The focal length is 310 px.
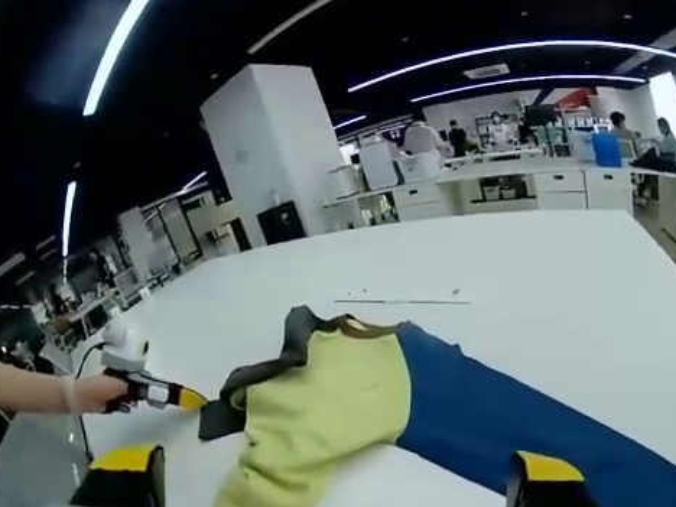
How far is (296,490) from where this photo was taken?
8.16 inches

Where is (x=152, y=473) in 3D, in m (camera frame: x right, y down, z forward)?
(-0.060, 0.067, 0.064)

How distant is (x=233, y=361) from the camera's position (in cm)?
51.4

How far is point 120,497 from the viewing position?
0.154 ft

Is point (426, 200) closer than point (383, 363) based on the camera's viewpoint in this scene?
No

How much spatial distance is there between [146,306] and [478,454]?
5.143 ft

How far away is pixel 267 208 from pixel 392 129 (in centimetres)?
361.3

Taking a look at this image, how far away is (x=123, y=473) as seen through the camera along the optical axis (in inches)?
2.30

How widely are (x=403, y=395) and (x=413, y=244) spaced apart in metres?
0.569

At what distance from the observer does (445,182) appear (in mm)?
2422

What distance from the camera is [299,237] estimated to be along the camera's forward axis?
2991 mm

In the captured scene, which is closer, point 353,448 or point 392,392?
point 353,448

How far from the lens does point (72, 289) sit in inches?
147.77

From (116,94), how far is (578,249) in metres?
3.704

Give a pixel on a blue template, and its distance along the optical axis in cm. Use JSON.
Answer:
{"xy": [530, 434], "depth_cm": 20.2}

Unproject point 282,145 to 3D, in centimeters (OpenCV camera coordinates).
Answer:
(-53.5, -109.4, 286.1)

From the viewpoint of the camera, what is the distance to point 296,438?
24.6cm

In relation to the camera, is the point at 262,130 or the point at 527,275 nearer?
the point at 527,275
